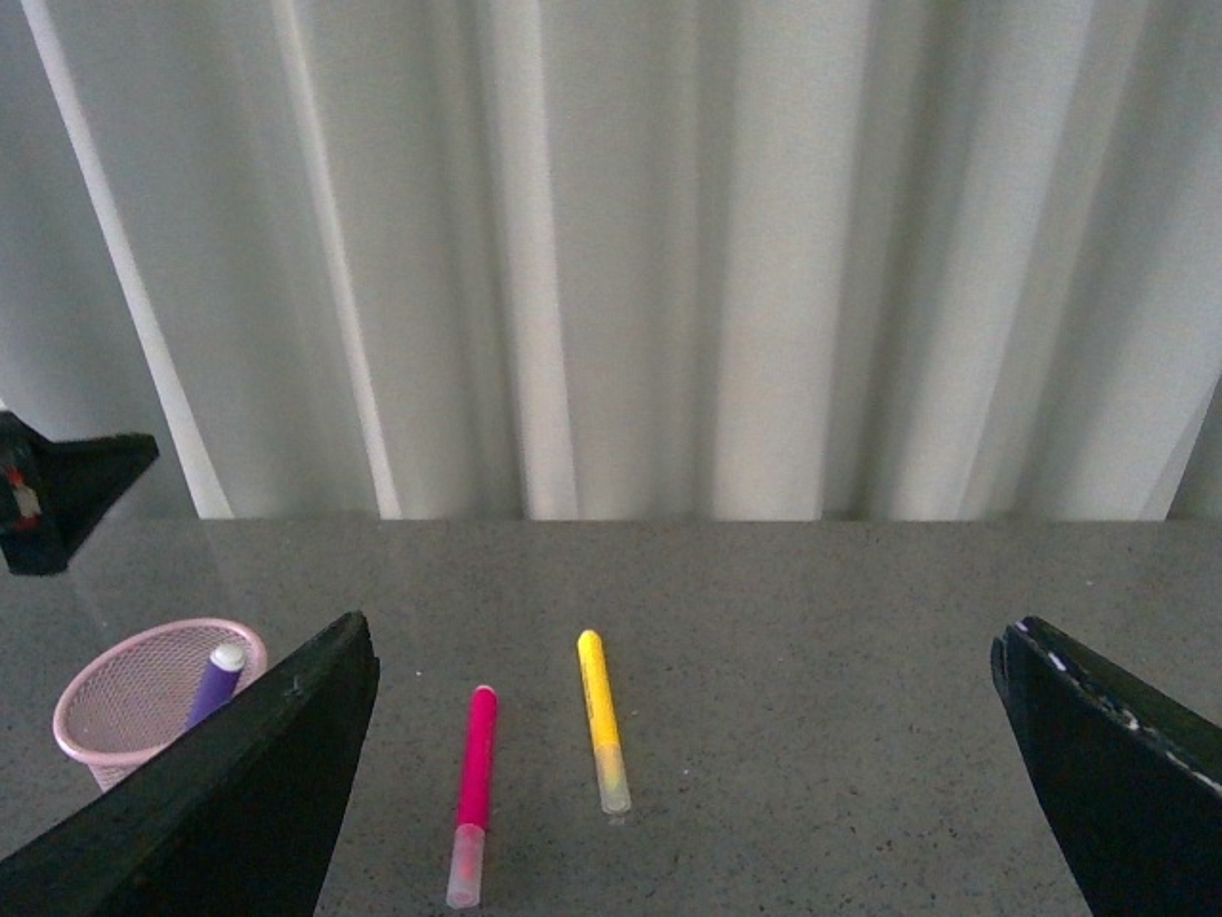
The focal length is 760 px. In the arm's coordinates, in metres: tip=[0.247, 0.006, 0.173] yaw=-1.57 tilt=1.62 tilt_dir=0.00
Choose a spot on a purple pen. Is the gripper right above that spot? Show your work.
Purple pen: pixel (226, 660)
Where the gripper would land: below the image
Error right in the image ≈ -0.201 m
Error up in the image ≈ 0.205 m
Image right, in the arm's axes = (cos(yaw), sin(yaw)) = (cos(-1.57), sin(-1.57)) = (0.001, -1.000)
Image up, in the arm's axes = (-sin(yaw), cos(yaw)) = (1.000, 0.001)
Move = error right · image right + error up · image up = -0.201 · (0.001, -1.000) + 0.205 · (1.000, 0.001) = (0.205, 0.201) m
New position = tip + move = (0.247, 0.006) + (0.205, 0.201) = (0.452, 0.207) m
Length of the move = √(0.205² + 0.201²) = 0.287 m
Lined up (within 0.02 m)? 0.287 ≥ 0.02, so no
